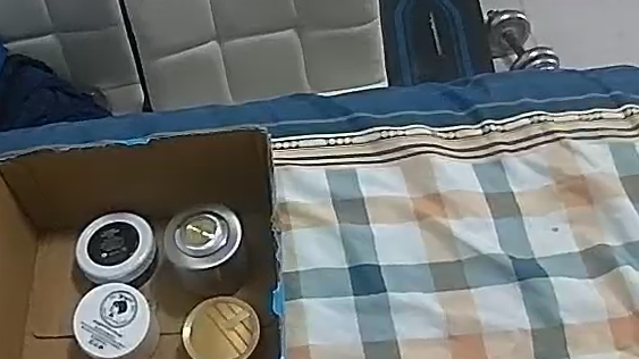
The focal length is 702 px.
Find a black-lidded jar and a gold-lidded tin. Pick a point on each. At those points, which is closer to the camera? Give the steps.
Black-lidded jar: pixel (115, 246), depth ~ 62.8 cm
Gold-lidded tin: pixel (220, 329), depth ~ 57.1 cm
Compare the depths: 57.1 < 62.8
Closer: gold-lidded tin
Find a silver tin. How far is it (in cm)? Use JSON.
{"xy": [203, 238], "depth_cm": 58.7}
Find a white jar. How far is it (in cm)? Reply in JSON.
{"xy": [112, 324], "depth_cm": 57.4}
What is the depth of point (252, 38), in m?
1.097
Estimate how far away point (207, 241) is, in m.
0.587
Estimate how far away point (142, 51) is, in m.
1.088
